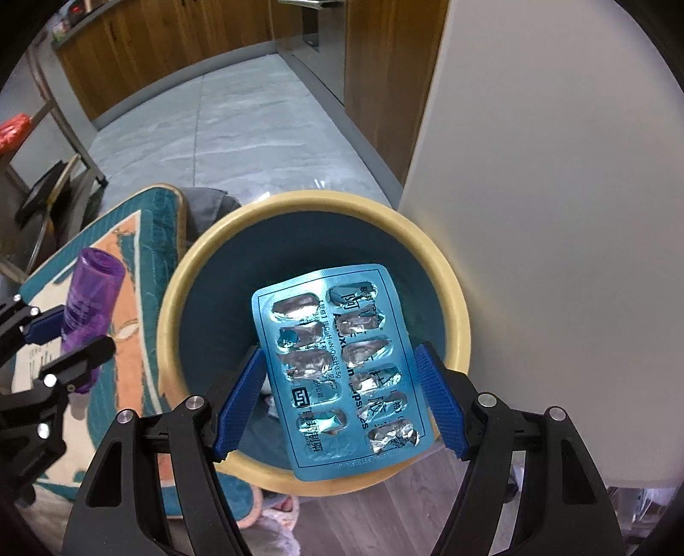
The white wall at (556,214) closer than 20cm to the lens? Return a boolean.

True

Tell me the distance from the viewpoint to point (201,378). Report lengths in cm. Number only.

21.0

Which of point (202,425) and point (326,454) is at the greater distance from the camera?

point (326,454)

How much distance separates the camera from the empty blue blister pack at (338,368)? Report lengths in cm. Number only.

11.0

